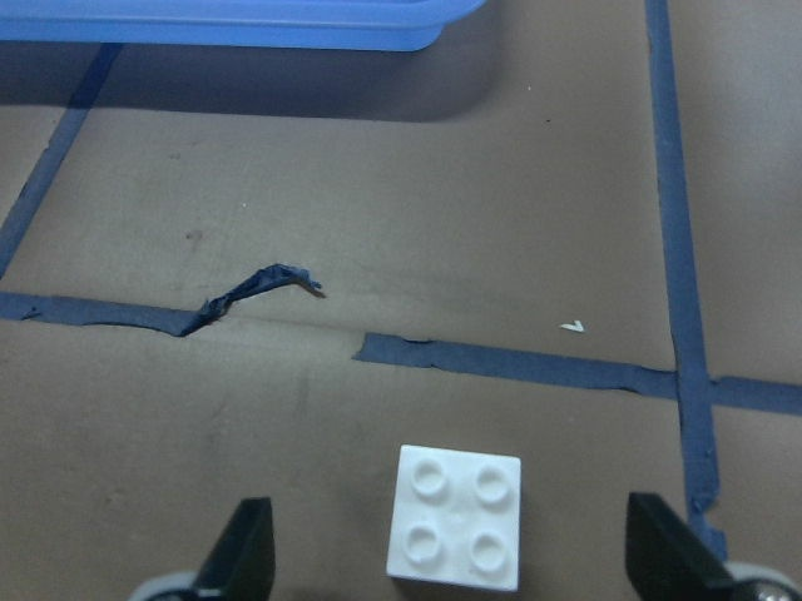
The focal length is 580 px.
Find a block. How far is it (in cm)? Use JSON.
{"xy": [455, 529], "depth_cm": 14.4}
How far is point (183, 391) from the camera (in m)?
0.183
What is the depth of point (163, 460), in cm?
17.3
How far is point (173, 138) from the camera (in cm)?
23.1
